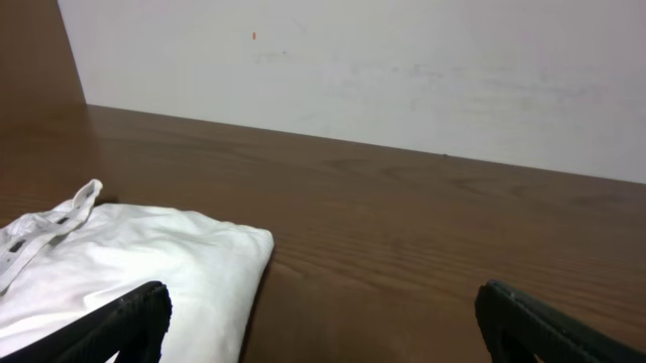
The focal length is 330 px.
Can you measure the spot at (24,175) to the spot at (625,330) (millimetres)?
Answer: 707 millimetres
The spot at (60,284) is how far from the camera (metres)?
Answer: 0.241 metres
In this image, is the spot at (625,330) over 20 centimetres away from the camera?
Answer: yes
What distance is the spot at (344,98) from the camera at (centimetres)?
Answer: 58.6 centimetres
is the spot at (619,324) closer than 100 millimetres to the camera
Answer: no
